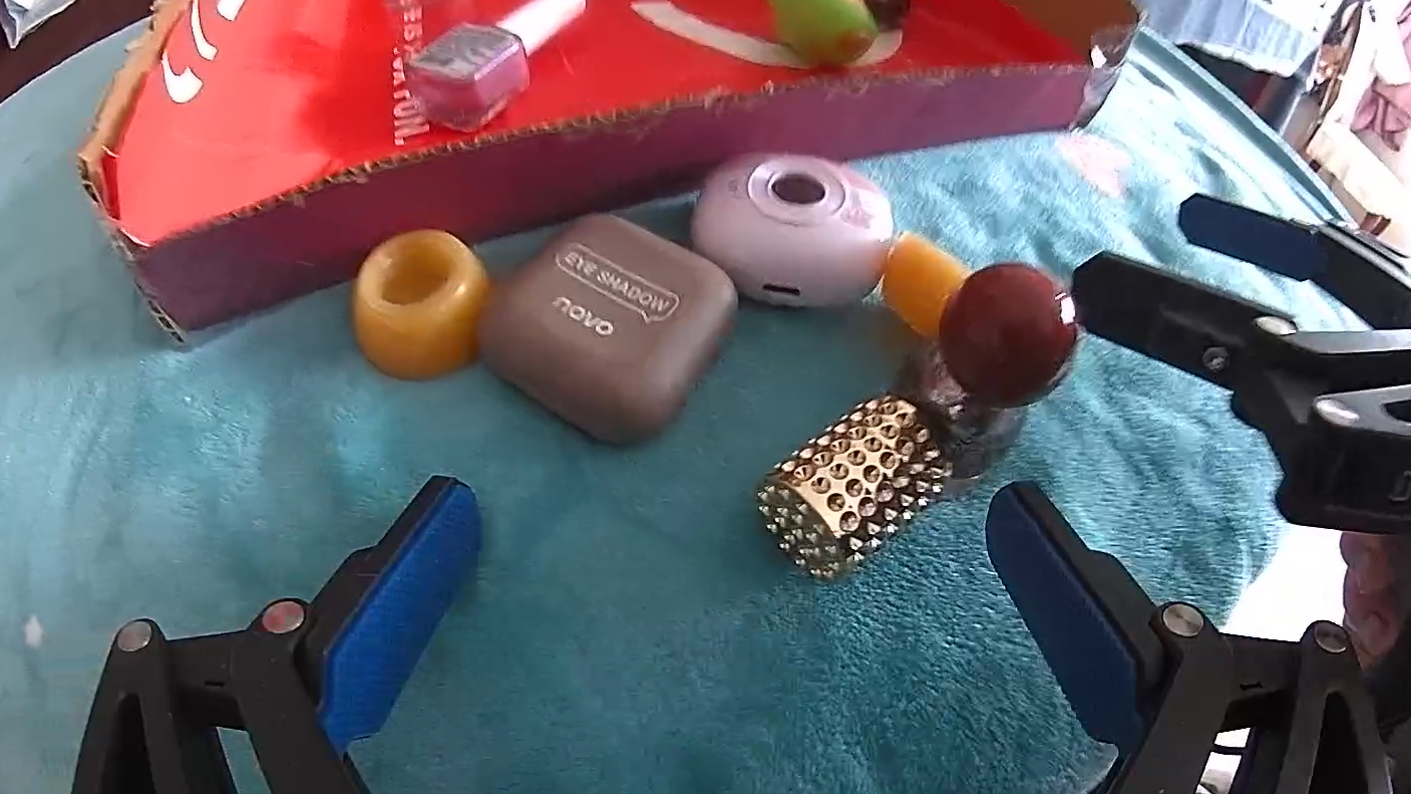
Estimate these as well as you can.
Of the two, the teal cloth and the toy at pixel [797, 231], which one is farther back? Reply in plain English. The toy, it's more distant.
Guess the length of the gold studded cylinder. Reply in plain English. Approximately 36 mm.
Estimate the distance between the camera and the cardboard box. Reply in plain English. Around 152 mm.
